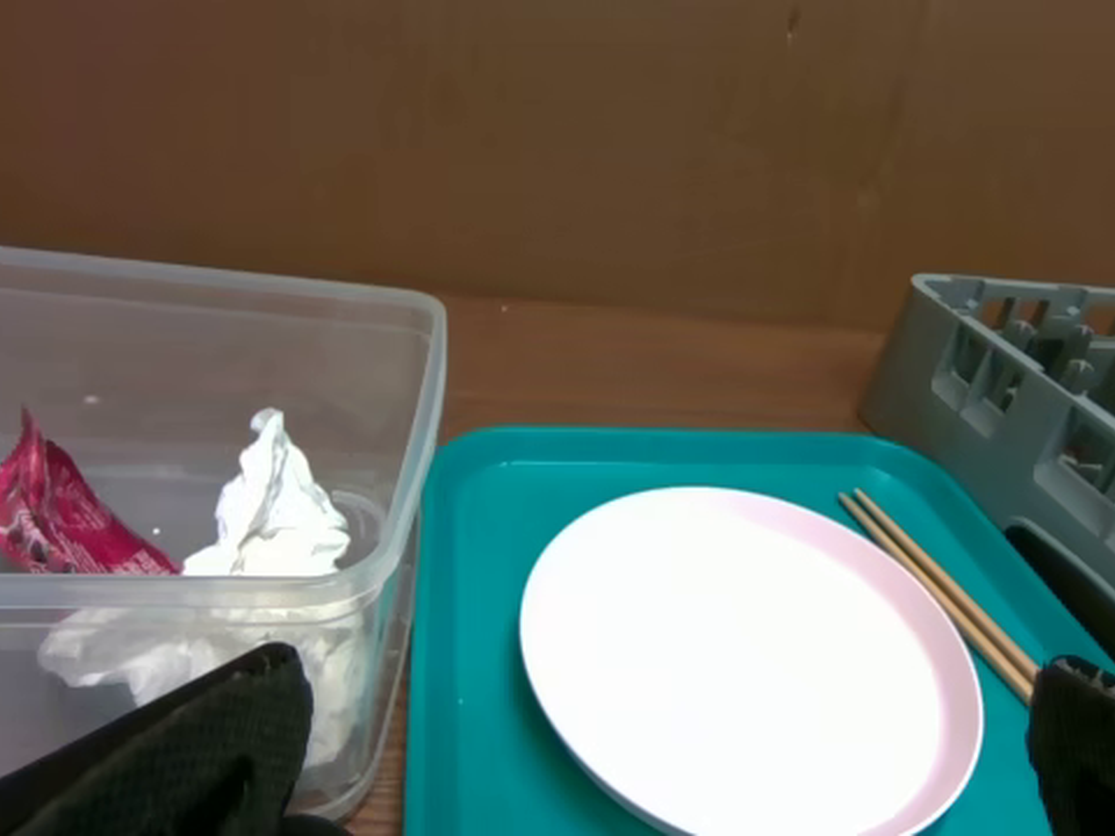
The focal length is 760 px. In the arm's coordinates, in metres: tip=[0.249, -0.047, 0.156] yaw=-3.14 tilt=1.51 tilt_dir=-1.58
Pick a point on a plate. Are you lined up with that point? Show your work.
Plate: pixel (751, 672)
Where the gripper would land if lowered vertically: below the image
Gap right in the image ≈ 0.065 m
Gap up in the image ≈ 0.152 m
Image right, in the arm's axes = (cos(yaw), sin(yaw)) = (cos(-3.14), sin(-3.14)) = (-1.000, -0.002)
Image up, in the arm's axes = (-sin(yaw), cos(yaw)) = (0.002, -1.000)
Move = gap right × image right + gap up × image up = 0.065 × (-1.000, -0.002) + 0.152 × (0.002, -1.000) = (-0.065, -0.152) m
New position = tip + move = (0.249, -0.047) + (-0.065, -0.152) = (0.184, -0.199) m
Distance to move = √((-0.065)² + (-0.152)²) = 0.165 m
Lined up (within 0.02 m)? 0.165 ≥ 0.02, so no
